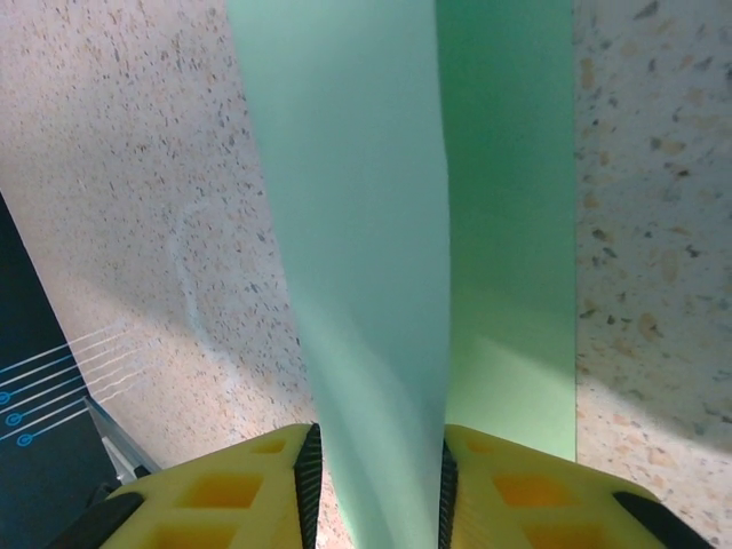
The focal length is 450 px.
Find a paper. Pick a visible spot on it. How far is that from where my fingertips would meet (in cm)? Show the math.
Where the fingertips would meet: pixel (374, 445), depth ≈ 9.3 cm
Paper: pixel (504, 50), depth ≈ 8.2 cm
Ahead = object depth - fingertip depth = 8.2 - 9.3 = -1.1 cm
Right of the fingertips ≈ 2.4 cm
Down from the fingertips ≈ -7.7 cm
Total distance = sqrt(ahead^2 + right^2 + down^2) = sqrt((-1.1)^2 + 2.4^2 + (-7.7)^2) = 8.1 cm
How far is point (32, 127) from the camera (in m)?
0.33
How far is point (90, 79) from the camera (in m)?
0.22
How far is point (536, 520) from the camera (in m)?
0.06
